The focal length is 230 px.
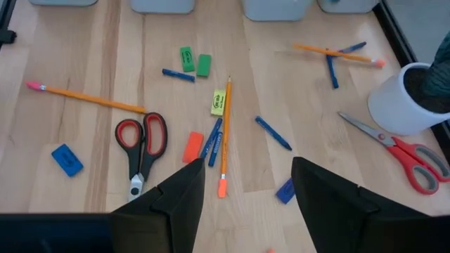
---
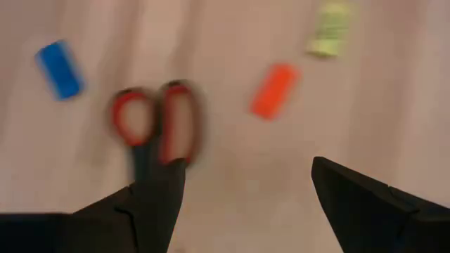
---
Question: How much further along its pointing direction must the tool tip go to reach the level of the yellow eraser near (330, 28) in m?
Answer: 0.113

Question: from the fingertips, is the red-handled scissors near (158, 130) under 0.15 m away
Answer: yes

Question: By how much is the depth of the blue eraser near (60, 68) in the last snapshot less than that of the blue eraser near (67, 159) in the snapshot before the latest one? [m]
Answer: 0.124

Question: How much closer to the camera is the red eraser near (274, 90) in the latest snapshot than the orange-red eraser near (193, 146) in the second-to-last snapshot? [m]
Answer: 0.151

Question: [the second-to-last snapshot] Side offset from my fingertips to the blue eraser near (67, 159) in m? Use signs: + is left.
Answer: +0.231

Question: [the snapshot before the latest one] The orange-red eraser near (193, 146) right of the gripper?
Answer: no

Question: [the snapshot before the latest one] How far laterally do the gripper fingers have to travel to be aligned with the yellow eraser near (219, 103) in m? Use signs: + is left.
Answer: +0.023

